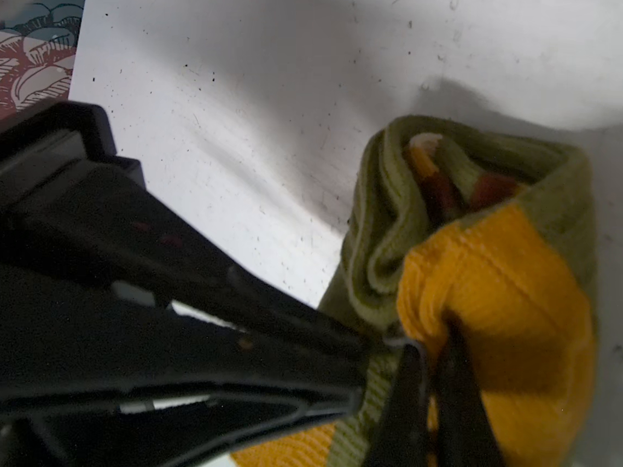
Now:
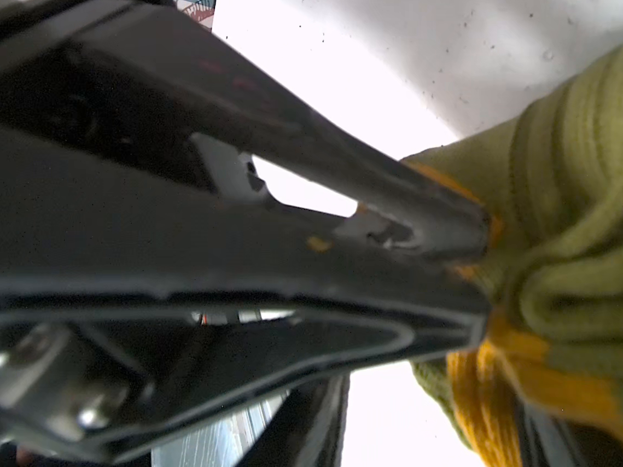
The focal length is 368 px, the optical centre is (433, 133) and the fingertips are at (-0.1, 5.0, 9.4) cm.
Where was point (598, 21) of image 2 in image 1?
[460, 57]
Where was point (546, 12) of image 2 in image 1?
[420, 50]
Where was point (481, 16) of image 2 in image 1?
[367, 54]
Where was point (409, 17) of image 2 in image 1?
[301, 55]
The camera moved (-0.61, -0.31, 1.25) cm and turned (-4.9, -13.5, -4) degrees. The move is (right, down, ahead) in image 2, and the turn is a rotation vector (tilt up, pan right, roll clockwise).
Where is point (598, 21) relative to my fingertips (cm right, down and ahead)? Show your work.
Same point in image 1: (460, 57)
Lens distortion: small
With the camera's turn undone = (460, 57) rotated by (4.9, 13.5, 4) degrees = (559, 24)
Shift in x = 559 − 598 = -39 px
Pixels from centre = 559 − 433 = 126 px
Depth = (focal length × move right − pixels from centre × move ahead) ÷ shift = (368 × (-0.61) − 126 × 1.25) ÷ (-39) = (-224.48 − 157.5) ÷ (-39) = -381.98 ÷ (-39) = 9.8 cm
Right of the camera ≈ 4.4 cm
Down from the camera ≈ -2.8 cm
From the fingertips = (right, down, depth) − fingertips = (4.4, -2.8, 9.8) − (-0.1, 5.0, 9.4) = (4.5, -7.8, 0.4) cm
If I closed now, would that point be between the fingertips? no
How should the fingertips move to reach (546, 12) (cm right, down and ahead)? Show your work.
Same point in image 1: (420, 50)
Lens distortion: small
With the camera's turn undone = (420, 50) rotated by (4.9, 13.5, 4) degrees = (516, 16)
Shift in x = 516 − 546 = -30 px
Pixels from centre = 516 − 433 = 83 px
Depth = (focal length × move right − pixels from centre × move ahead) ÷ shift = (368 × (-0.61) − 83 × 1.25) ÷ (-30) = (-224.48 − 103.75) ÷ (-30) = -328.23 ÷ (-30) = 10.9 cm
Right of the camera ≈ 3.3 cm
Down from the camera ≈ -3.4 cm
From the fingertips = (right, down, depth) − fingertips = (3.3, -3.4, 10.9) − (-0.1, 5.0, 9.4) = (3.4, -8.4, 1.5) cm
If I closed now, would that point be between the fingertips? no
